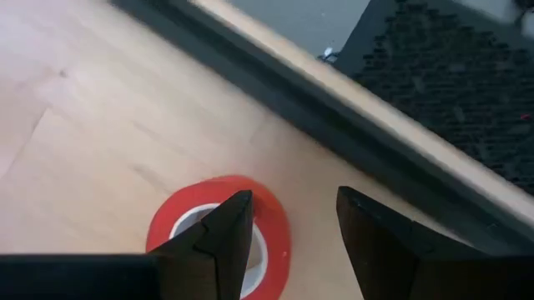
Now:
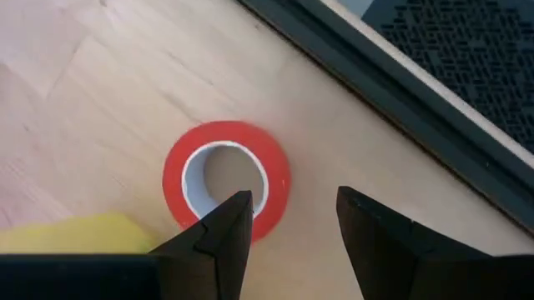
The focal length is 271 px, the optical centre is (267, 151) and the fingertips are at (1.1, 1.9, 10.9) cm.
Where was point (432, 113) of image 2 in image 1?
[413, 168]
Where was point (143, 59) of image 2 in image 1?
[110, 131]
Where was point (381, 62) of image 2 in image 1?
[353, 119]
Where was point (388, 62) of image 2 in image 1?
[360, 119]
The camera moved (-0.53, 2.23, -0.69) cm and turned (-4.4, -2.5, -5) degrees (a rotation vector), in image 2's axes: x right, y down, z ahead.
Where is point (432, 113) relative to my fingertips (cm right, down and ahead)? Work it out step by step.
Same point in image 1: (413, 168)
Lens distortion: small
Corrected for the turn = (413, 168) rotated by (4.4, 2.5, 5) degrees = (427, 161)
Shift in y = 161 - 113 = 48 px
Pixels from centre = 161 - 151 = 10 px
Depth = (focal length × move down - pixels from centre × move ahead) / shift = (271 × 2.23 - 10 × (-0.69)) / 48 = (604.33 - (-6.9)) / 48 = 611.23 / 48 = 12.7 cm
Right of the camera = (x - centre x) × depth / focal length = (432 - 267) × 12.7 / 271 = 7.7 cm
Down from the camera = (y - centre y) × depth / focal length = (113 - 151) × 12.7 / 271 = -1.8 cm
Offset = (right, down, depth) - fingertips = (7.7, -1.8, 12.7) - (1.1, 1.9, 10.9) = (6.6, -3.7, 1.8) cm
Would the fingertips close on that exact spot? no
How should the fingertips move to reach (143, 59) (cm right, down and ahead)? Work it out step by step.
Same point in image 1: (110, 131)
Lens distortion: small
Corrected for the turn = (110, 131) rotated by (4.4, 2.5, 5) degrees = (127, 98)
Shift in y = 98 - 59 = 39 px
Pixels from centre = 98 - 151 = -53 px
Depth = (focal length × move down - pixels from centre × move ahead) / shift = (271 × 2.23 - (-53) × (-0.69)) / 39 = (604.33 - 36.57) / 39 = 567.76 / 39 = 14.6 cm
Right of the camera = (x - centre x) × depth / focal length = (143 - 267) × 14.6 / 271 = -6.7 cm
Down from the camera = (y - centre y) × depth / focal length = (59 - 151) × 14.6 / 271 = -5.0 cm
Offset = (right, down, depth) - fingertips = (-6.7, -5.0, 14.6) - (1.1, 1.9, 10.9) = (-7.8, -6.9, 3.7) cm
Would the fingertips close on that exact spot? no
